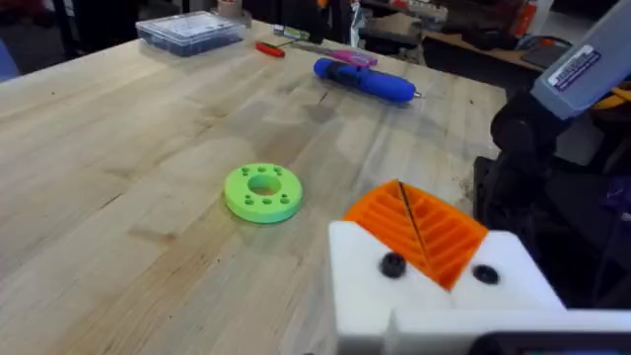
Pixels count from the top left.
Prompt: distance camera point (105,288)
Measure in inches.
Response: about 11.9 in

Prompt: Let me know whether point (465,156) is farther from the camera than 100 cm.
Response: no

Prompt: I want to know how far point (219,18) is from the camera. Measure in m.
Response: about 0.837 m

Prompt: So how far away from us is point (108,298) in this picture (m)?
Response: about 0.296 m

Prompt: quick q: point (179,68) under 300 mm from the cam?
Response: no

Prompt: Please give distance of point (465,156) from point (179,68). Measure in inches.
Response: about 20.9 in

